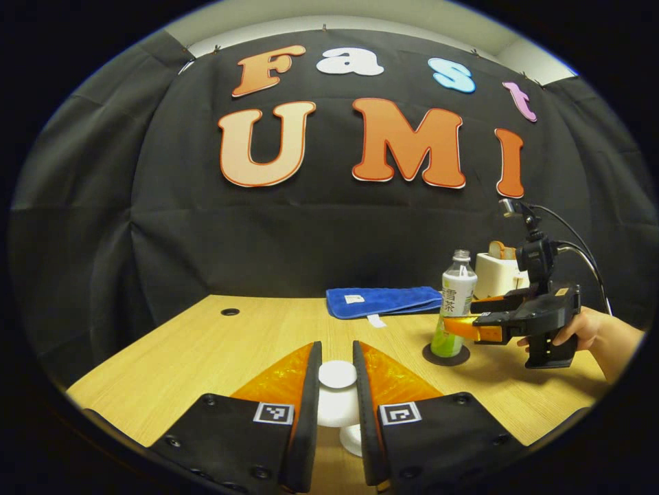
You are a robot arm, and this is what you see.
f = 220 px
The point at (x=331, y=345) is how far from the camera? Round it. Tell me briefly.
About 41 cm.
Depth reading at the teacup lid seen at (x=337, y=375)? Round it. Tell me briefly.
10 cm, roughly.
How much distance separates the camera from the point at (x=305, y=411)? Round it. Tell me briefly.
Maybe 7 cm.
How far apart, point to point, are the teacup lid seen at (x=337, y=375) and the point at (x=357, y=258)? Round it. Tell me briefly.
Just about 57 cm.
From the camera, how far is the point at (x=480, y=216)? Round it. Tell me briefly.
Close to 58 cm.
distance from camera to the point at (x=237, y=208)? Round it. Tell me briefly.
It's about 63 cm away.
